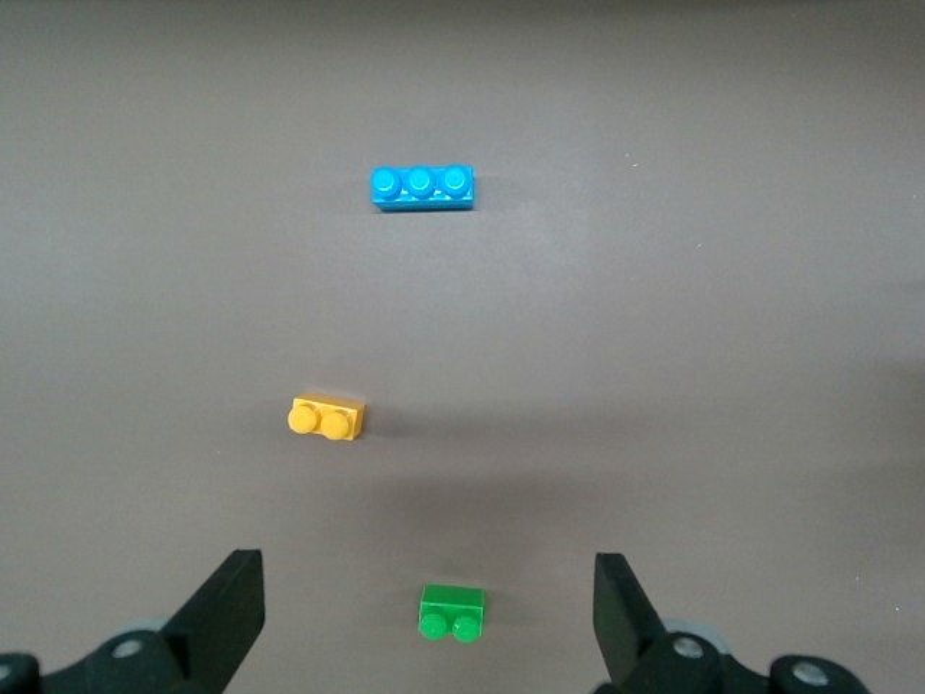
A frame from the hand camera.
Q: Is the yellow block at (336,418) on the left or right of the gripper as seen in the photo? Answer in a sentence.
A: Relative to the end effector, the yellow block at (336,418) falls on the left.
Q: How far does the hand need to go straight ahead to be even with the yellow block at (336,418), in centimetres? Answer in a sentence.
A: Along where the gripper points, the separation between its tips and the yellow block at (336,418) is 36.0 cm.
